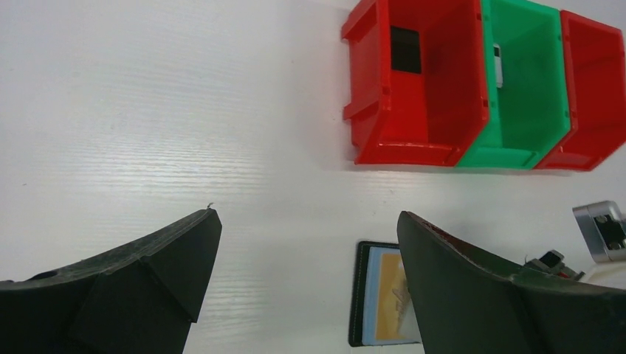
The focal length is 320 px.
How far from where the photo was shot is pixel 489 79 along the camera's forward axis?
0.310m

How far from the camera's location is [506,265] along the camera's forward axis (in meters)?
0.081

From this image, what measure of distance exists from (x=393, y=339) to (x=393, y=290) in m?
0.050

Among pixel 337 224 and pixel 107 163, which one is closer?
pixel 107 163

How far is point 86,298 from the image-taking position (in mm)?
65

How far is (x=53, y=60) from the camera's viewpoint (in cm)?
25.0

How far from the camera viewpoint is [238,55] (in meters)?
0.304

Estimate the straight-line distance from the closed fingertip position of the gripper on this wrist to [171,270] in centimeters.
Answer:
6.5

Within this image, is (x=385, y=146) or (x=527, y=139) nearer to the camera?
(x=385, y=146)

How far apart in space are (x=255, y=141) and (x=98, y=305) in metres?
0.243

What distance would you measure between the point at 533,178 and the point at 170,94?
45.9cm

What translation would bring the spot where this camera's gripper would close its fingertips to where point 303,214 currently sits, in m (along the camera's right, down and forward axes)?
(-0.009, 0.016, 0.163)

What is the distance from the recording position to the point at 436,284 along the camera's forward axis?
98mm

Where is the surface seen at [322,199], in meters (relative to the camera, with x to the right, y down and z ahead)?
(0.005, 0.019, 0.322)

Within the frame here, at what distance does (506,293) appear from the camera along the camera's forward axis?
61mm

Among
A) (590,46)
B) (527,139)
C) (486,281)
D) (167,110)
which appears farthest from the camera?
(590,46)

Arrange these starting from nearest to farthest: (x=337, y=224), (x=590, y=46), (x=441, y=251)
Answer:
(x=441, y=251) < (x=337, y=224) < (x=590, y=46)

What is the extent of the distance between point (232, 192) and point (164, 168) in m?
0.060

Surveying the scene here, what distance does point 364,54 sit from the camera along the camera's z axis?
1.014 ft

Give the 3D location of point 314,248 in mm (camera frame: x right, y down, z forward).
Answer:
(-3, 66, 314)

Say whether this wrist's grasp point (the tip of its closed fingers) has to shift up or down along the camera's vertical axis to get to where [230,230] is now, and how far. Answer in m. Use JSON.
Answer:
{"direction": "down", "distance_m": 0.028}

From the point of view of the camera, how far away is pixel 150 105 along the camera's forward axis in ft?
0.895

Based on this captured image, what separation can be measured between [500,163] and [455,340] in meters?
0.339

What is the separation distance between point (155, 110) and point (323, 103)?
158 mm

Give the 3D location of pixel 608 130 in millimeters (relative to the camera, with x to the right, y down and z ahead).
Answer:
(367, -63, 400)

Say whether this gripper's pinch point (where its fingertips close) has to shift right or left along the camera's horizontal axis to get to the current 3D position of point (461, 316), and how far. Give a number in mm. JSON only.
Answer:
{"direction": "right", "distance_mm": 41}

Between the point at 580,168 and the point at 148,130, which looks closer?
the point at 148,130
